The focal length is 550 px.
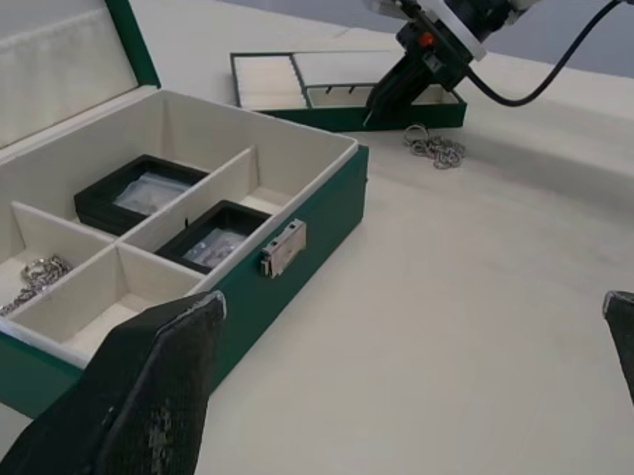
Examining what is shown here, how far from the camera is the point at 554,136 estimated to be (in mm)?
511

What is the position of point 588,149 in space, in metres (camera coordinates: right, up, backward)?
(0.252, 0.082, -0.493)

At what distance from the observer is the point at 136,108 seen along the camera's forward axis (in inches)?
15.46

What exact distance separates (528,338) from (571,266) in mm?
81

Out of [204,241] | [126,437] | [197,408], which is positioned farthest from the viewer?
[204,241]

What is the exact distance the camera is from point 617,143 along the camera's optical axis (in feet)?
1.66

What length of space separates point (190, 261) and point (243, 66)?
323 millimetres

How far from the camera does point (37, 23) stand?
0.40 meters

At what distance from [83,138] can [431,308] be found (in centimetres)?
24.0

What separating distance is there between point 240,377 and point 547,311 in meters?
0.18

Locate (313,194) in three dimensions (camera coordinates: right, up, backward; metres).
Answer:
(-0.002, 0.024, -0.312)

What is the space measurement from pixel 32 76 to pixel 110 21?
0.09 meters

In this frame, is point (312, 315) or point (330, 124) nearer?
point (312, 315)

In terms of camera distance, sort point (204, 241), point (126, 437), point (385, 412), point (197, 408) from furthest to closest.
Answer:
1. point (204, 241)
2. point (385, 412)
3. point (197, 408)
4. point (126, 437)

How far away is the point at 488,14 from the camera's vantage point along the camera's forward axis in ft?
1.42

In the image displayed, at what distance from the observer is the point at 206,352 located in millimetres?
94

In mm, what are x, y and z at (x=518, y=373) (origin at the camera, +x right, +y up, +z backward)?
(106, -72, -281)

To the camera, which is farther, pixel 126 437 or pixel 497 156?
pixel 497 156

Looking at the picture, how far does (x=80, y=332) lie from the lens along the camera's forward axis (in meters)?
0.29

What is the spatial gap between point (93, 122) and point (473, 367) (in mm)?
277

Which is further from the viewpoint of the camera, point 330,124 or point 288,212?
point 330,124

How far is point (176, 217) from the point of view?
1.112 feet

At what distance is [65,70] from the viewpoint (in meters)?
0.40
